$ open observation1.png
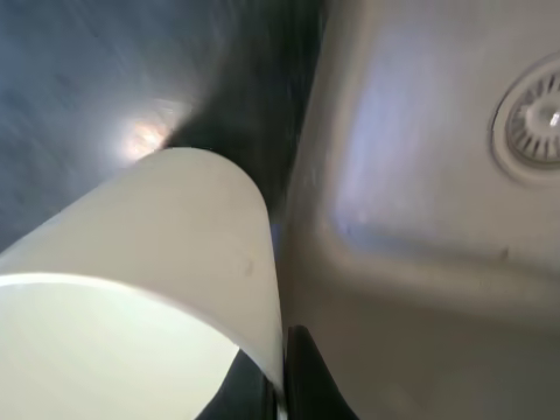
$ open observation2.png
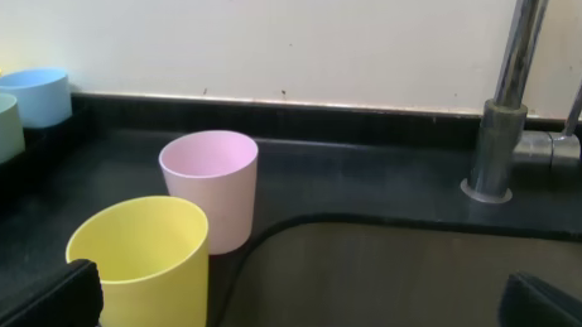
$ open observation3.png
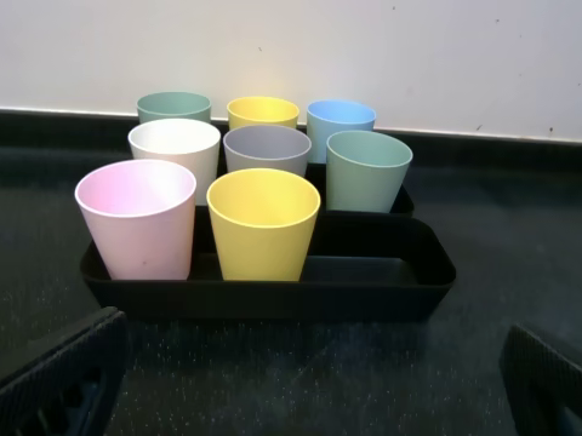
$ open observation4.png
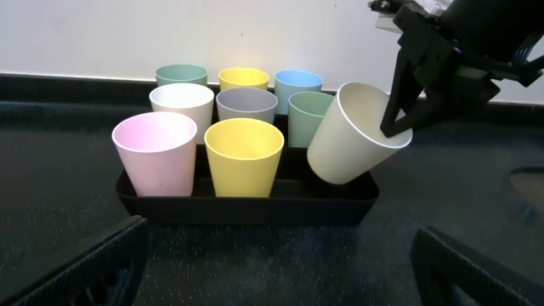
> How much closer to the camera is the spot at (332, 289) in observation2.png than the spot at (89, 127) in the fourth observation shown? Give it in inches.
3.3 inches
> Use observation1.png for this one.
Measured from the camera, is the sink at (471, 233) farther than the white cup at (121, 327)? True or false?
true
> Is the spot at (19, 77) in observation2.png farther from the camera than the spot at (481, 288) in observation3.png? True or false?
true
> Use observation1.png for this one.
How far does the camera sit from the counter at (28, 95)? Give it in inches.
5.5 inches
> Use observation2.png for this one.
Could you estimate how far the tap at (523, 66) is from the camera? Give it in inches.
13.1 inches
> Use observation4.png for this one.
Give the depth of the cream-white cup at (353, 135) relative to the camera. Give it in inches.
8.9 inches
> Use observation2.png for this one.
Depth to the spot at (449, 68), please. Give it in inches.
17.5 inches
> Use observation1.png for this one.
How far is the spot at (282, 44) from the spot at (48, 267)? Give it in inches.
3.9 inches
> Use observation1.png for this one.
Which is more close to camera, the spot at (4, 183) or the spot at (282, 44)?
the spot at (282, 44)
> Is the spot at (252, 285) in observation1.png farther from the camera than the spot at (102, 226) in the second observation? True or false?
false
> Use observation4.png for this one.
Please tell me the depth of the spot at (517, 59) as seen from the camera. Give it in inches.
6.4 inches
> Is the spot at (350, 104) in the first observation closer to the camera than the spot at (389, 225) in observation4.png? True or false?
true
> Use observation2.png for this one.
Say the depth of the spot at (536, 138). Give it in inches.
14.8 inches
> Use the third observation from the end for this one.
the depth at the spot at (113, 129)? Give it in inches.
21.4 inches
